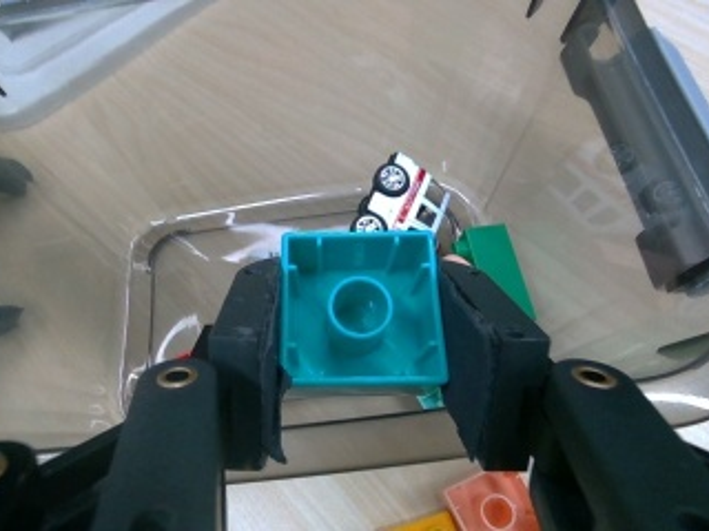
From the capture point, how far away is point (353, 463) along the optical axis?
102 millimetres

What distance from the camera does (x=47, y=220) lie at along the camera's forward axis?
0.28m

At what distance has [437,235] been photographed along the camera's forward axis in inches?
9.13

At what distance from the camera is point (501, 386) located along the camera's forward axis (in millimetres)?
73

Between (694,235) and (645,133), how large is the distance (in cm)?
3.3

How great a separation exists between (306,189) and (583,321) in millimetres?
160

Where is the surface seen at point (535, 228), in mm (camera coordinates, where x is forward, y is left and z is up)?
(220, -80, 16)

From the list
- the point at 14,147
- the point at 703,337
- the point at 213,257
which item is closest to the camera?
the point at 703,337

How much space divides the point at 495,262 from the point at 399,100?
0.14m

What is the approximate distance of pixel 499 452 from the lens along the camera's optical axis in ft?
0.25

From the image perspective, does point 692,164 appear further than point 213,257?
No

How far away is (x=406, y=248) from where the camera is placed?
0.10 meters

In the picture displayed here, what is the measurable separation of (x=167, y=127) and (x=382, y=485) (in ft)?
0.81

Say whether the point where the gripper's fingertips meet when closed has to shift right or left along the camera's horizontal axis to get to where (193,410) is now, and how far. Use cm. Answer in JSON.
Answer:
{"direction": "left", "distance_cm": 2.0}

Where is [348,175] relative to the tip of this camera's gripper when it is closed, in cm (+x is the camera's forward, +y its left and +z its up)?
(17.0, 0.3, 5.9)

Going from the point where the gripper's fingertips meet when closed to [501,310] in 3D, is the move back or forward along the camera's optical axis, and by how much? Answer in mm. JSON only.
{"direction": "back", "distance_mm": 33}

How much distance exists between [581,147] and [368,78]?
0.18 meters

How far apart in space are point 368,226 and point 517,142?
2.94 inches

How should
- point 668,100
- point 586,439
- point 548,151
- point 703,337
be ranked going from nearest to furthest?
point 586,439
point 703,337
point 668,100
point 548,151

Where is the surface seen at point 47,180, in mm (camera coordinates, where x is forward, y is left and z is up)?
(291, 196, 54)

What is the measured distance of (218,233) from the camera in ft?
0.88

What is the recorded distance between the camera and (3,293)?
26.1cm

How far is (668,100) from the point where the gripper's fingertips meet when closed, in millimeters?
104

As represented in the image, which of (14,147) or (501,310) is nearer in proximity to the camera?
(501,310)

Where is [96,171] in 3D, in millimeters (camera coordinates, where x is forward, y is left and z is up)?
(292, 163, 60)

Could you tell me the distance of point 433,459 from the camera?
0.339ft

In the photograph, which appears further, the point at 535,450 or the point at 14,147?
the point at 14,147
